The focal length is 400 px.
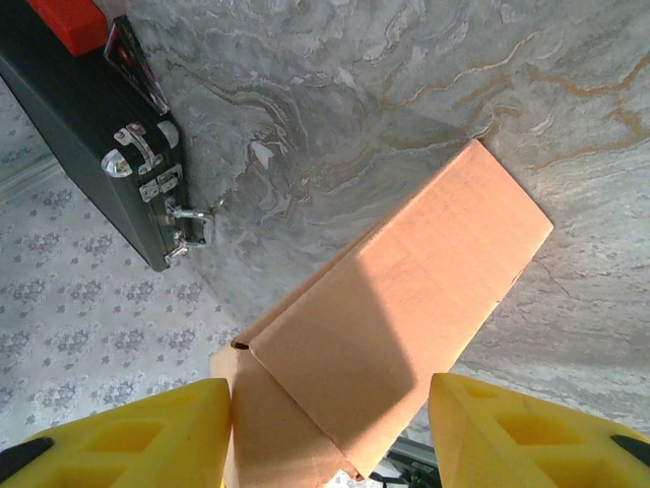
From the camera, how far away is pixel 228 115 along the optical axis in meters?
0.250

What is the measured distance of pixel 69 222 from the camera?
721 mm

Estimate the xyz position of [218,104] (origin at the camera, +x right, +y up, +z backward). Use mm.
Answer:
(-68, 88, -248)

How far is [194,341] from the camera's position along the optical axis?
0.721m

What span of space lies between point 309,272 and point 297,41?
194 mm

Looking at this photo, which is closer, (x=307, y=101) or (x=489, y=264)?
(x=489, y=264)

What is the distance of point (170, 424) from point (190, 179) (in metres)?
0.353

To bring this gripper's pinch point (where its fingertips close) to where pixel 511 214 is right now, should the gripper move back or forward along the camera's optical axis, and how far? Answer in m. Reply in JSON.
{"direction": "forward", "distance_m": 0.032}

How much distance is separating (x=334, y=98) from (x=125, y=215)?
287 mm

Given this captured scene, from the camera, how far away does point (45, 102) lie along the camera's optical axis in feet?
0.971

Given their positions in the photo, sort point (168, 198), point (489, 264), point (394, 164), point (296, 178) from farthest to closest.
point (168, 198)
point (296, 178)
point (394, 164)
point (489, 264)

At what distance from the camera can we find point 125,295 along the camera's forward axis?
71.1 cm

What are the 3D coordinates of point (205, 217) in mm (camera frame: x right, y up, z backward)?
(-122, 28, -401)

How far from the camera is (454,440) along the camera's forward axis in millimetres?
77

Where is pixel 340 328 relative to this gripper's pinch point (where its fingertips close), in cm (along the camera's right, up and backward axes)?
(0.2, 1.5, -0.1)

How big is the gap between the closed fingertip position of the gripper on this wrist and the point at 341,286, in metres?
0.026

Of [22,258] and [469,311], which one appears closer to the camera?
[469,311]

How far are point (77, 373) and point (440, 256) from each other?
733 mm

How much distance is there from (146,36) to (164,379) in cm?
59.1

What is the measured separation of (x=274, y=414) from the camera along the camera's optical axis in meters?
0.086

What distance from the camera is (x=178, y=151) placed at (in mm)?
334

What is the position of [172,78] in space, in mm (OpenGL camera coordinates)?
(-107, 115, -274)

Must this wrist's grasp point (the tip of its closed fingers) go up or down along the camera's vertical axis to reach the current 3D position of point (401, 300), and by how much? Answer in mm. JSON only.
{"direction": "up", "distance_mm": 21}

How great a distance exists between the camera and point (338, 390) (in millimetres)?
91

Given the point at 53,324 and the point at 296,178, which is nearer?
the point at 296,178

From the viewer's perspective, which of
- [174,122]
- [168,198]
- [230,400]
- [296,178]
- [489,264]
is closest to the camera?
[230,400]

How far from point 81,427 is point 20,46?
1.134 ft
